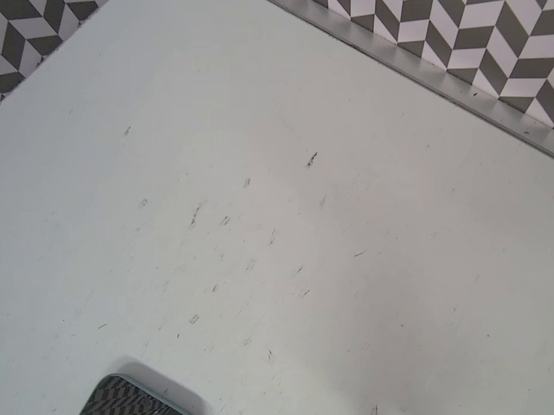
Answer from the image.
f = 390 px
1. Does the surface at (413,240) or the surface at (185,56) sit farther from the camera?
surface at (185,56)
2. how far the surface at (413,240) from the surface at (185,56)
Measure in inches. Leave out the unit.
9.6
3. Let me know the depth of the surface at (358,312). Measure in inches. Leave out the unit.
10.2
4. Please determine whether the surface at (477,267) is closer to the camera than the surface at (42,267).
Yes
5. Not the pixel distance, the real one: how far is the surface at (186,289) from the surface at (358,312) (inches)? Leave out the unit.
4.8
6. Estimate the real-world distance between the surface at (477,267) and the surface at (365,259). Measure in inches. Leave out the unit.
3.1
